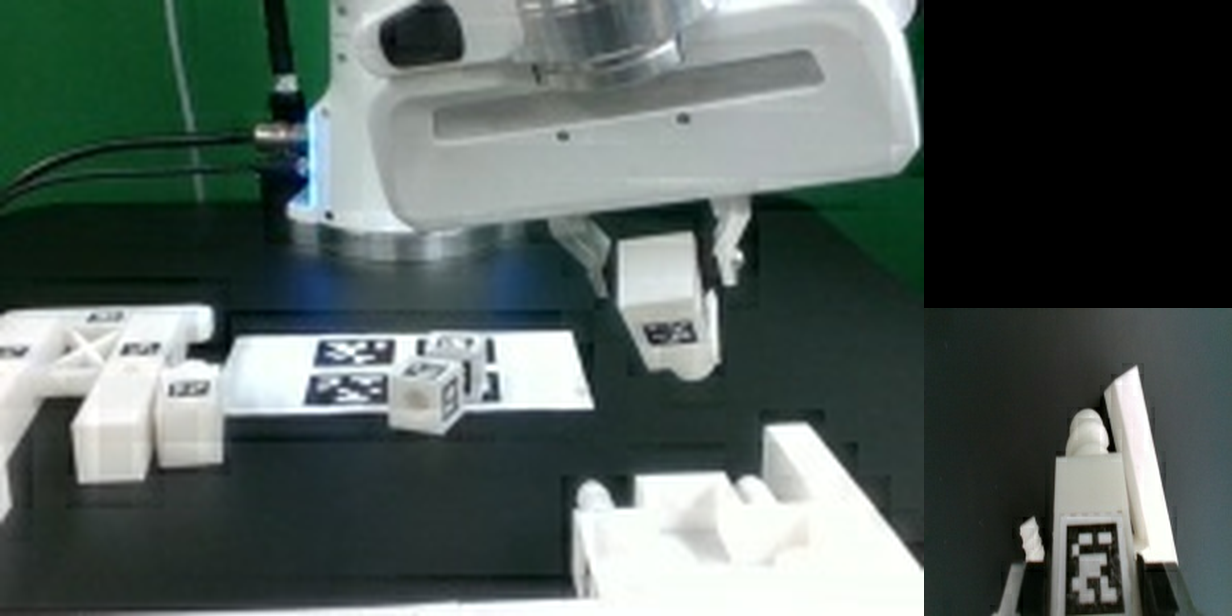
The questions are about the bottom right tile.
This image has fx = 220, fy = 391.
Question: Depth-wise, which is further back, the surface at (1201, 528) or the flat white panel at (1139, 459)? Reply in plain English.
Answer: Ranking the surface at (1201, 528) and the flat white panel at (1139, 459) by depth, the farther comes out as the surface at (1201, 528).

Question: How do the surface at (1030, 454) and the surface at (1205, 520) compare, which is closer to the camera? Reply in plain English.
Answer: Between the surface at (1030, 454) and the surface at (1205, 520), the one more in the foreground is the surface at (1030, 454).

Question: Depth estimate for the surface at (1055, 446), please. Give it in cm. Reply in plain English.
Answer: The surface at (1055, 446) appears at a camera distance of 19.1 centimeters.

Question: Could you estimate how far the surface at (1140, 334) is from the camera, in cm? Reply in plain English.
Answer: The camera is separated from the surface at (1140, 334) by 20.6 centimeters.

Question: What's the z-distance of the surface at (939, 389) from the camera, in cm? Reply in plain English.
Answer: From the viewpoint of this photo, the surface at (939, 389) is 17.5 centimeters away.

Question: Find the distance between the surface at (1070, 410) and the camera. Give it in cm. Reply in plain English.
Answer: The camera depth at the surface at (1070, 410) is 19.3 centimeters.

